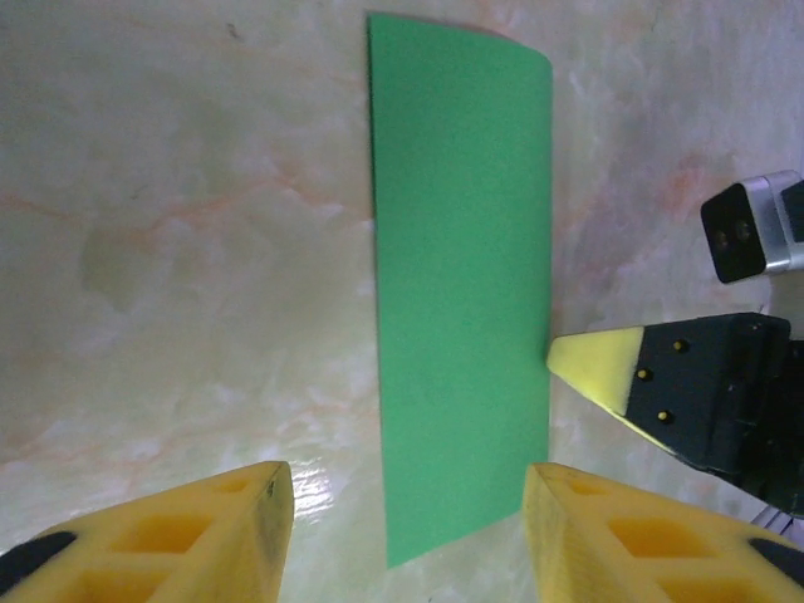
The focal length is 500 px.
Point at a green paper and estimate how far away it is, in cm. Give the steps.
Pixel: (461, 99)
Endpoints: (459, 29), (472, 532)
Size in the image = sqrt((472 - 459)^2 + (532 - 29)^2) = 503 px
Physical size ≈ 20.8 cm
Depth = focal length * physical size / size in the image = 500 * 20.8 / 503 = 20.7 cm
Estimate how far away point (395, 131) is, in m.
0.174
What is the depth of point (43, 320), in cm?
11.2
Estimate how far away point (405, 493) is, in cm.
18.8
